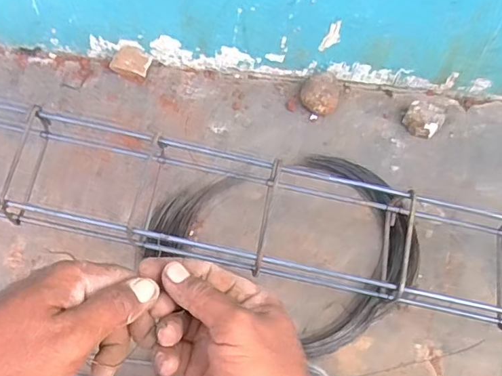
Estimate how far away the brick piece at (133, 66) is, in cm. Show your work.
Endpoints: (112, 57), (147, 73)
Physical span ≈ 7.1 cm
Apparent span = √((147 - 112)² + (73 - 57)²) = 38 px
Focal length ≈ 510 px
Depth = focal length · physical span / apparent span = 510 · 7.1 / 38 = 95.3 cm
